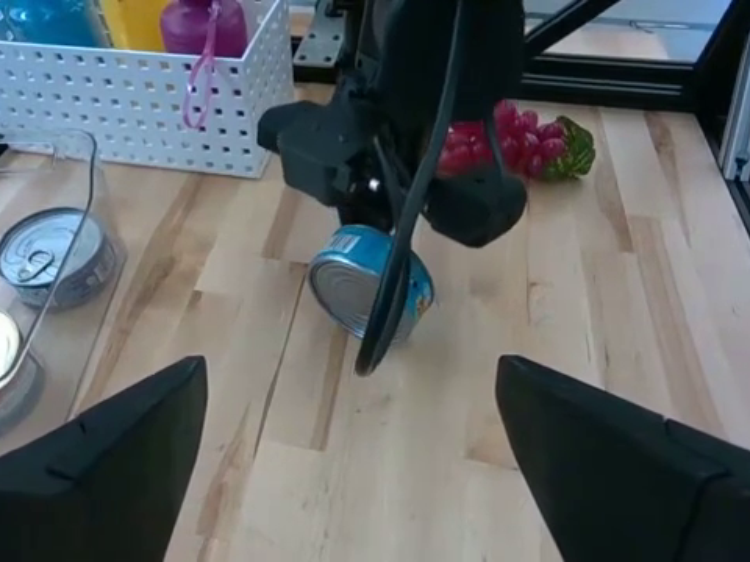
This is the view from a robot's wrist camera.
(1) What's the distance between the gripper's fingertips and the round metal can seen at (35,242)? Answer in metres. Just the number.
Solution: 0.379
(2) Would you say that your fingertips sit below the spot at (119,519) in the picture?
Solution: no
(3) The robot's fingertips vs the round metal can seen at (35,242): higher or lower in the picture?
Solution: lower
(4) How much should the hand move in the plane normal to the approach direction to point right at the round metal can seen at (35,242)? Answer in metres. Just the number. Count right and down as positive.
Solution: -0.232, 0.050
